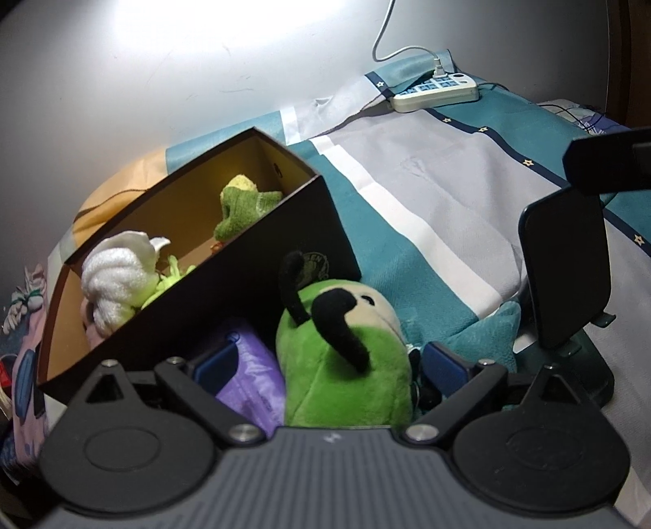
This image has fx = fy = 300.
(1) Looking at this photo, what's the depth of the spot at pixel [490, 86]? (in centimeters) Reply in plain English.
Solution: The distance from the camera to the spot at pixel [490, 86] is 47.4 cm.
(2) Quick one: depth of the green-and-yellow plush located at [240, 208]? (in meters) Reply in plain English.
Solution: The green-and-yellow plush located at [240, 208] is at a depth of 0.285 m.
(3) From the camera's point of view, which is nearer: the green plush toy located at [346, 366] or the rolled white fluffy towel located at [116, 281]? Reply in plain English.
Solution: From the camera's viewpoint, the closer of the green plush toy located at [346, 366] and the rolled white fluffy towel located at [116, 281] is the green plush toy.
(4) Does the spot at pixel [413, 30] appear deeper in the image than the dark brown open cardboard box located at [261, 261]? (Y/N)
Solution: Y.
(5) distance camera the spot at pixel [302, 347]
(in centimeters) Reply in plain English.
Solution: In camera coordinates, the spot at pixel [302, 347] has a depth of 13.8 cm.
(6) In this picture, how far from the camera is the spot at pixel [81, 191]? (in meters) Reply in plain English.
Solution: The spot at pixel [81, 191] appears at a camera distance of 0.456 m.
